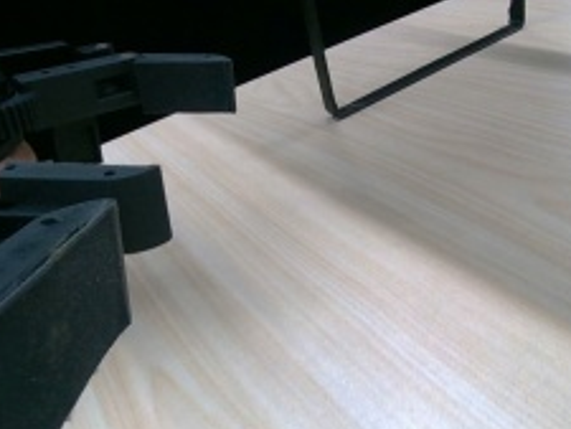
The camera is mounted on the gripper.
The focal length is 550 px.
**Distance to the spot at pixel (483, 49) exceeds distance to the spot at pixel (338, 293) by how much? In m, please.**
Around 0.182 m, I think.

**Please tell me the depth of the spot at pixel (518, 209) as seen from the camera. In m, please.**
0.247 m from the camera.

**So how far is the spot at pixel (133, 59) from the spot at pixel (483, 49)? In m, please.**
Straight line: 0.294 m.

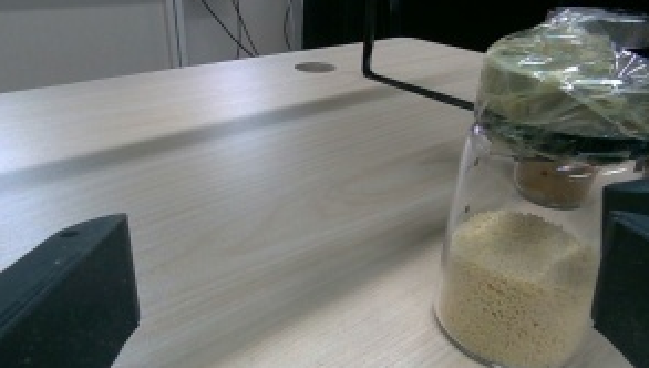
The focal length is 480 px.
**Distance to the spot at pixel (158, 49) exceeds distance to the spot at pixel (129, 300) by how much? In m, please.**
Around 1.574 m, I think.

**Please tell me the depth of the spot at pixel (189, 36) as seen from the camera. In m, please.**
1.705 m from the camera.

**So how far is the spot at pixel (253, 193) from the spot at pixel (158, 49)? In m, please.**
Straight line: 1.536 m.

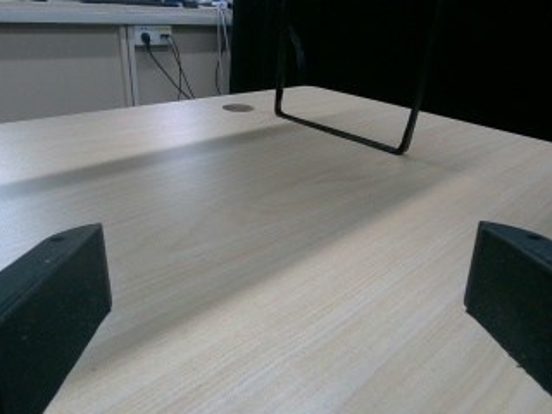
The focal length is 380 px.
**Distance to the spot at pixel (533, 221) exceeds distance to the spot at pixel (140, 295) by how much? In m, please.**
Around 0.112 m, I think.

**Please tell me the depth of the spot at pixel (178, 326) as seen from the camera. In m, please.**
0.179 m from the camera.

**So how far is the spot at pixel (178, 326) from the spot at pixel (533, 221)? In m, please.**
Straight line: 0.288 m.

